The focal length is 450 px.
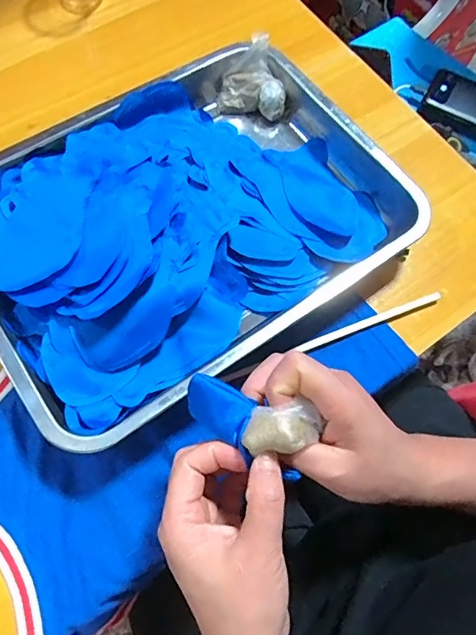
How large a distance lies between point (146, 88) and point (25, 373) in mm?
291

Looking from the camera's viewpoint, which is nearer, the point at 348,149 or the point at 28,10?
the point at 348,149

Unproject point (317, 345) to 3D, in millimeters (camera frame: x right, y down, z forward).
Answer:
(67, 23, 376)

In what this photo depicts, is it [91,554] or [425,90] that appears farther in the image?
[425,90]

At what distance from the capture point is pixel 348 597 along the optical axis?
0.972ft

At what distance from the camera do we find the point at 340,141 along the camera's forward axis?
0.434m

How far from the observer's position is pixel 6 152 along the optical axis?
1.301 feet

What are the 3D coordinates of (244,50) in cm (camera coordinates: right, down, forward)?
(0.7, -27.6, 46.4)

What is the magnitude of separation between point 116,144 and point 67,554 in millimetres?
325

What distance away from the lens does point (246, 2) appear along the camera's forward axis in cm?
58.7

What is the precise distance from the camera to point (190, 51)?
0.595m

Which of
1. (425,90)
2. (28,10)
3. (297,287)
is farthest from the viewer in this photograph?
(425,90)

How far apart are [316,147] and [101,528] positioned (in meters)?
0.391

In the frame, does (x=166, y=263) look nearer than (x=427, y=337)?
Yes

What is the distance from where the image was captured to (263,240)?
15.02 inches

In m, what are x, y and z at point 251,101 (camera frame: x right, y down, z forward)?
(0.014, -0.225, 0.467)

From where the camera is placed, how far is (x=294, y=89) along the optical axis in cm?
46.0

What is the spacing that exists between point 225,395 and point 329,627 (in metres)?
0.167

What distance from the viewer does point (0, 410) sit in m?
0.345

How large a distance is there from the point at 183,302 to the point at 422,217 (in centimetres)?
21.6

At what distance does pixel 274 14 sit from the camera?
57.6 centimetres

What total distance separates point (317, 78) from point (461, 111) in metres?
0.228

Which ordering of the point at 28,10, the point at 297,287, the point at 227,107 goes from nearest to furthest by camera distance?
the point at 297,287, the point at 227,107, the point at 28,10
